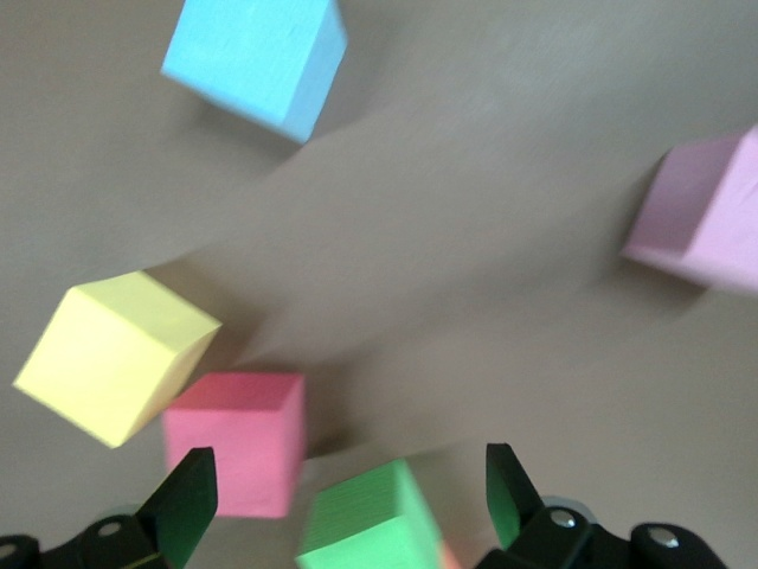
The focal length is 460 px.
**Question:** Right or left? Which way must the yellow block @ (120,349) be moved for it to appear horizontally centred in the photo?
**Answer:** right

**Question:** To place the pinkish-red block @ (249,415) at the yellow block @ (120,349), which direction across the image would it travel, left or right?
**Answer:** left

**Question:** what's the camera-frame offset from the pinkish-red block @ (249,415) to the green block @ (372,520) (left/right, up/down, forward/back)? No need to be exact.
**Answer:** right: 61 mm, then down: 59 mm, then forward: 12 mm

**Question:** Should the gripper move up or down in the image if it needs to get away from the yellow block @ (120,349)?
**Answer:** down

